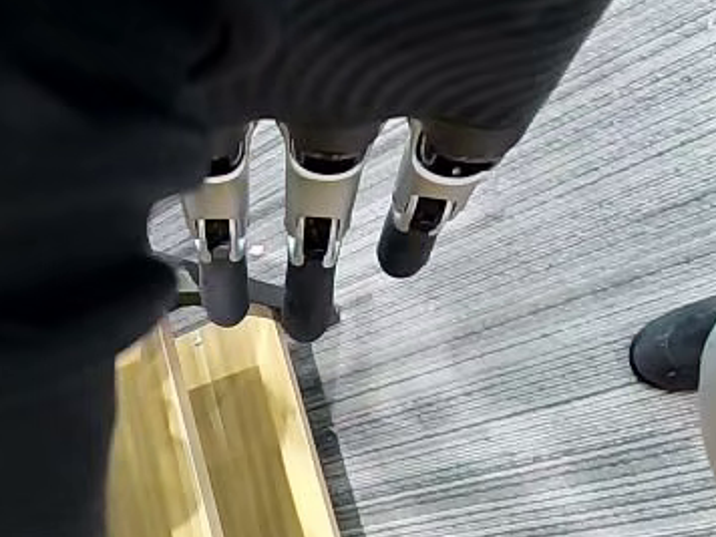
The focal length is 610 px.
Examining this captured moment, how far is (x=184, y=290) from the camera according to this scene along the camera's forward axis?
438 mm

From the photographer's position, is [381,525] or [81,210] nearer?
[81,210]

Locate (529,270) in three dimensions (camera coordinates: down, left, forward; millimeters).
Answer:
(5, -147, 565)

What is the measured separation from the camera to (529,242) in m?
0.569

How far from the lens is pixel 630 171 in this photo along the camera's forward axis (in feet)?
1.801

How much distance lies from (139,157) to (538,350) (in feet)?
1.751

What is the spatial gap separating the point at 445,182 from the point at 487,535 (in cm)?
48.6

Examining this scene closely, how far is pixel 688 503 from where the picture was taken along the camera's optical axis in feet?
1.624

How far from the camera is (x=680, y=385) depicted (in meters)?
0.498

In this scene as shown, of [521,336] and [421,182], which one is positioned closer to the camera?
[421,182]

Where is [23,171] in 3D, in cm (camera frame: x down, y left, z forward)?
(-0.8, 2.7, 4.6)

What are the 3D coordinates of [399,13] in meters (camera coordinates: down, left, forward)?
(-0.029, -0.004, 0.077)

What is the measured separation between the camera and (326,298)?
0.179 metres

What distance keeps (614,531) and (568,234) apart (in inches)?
9.86

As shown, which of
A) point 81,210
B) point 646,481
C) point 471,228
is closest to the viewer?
point 81,210

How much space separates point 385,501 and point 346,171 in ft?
1.654

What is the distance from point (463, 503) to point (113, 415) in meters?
0.544

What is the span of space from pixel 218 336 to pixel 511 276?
27.0 cm

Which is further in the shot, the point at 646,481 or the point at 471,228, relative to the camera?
the point at 471,228

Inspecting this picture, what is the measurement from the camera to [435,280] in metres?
0.595

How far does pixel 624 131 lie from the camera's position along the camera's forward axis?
0.555m

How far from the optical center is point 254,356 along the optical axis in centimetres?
54.4

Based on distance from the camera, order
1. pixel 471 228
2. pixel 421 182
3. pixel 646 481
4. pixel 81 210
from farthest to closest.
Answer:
pixel 471 228 → pixel 646 481 → pixel 421 182 → pixel 81 210
